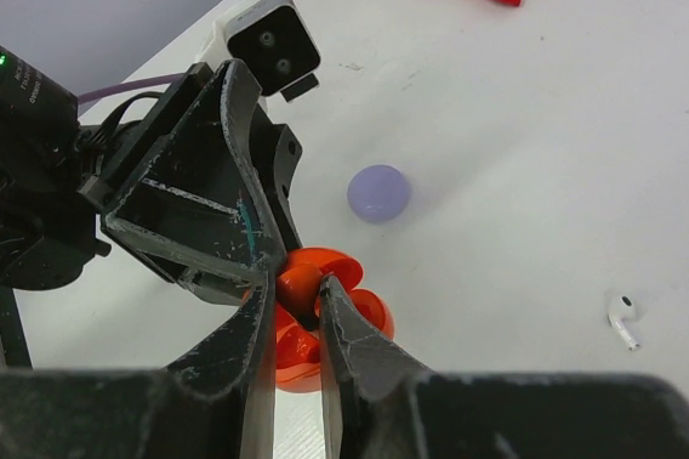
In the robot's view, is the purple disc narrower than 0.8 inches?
no
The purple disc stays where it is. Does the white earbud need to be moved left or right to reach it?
left
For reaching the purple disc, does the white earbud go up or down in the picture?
up
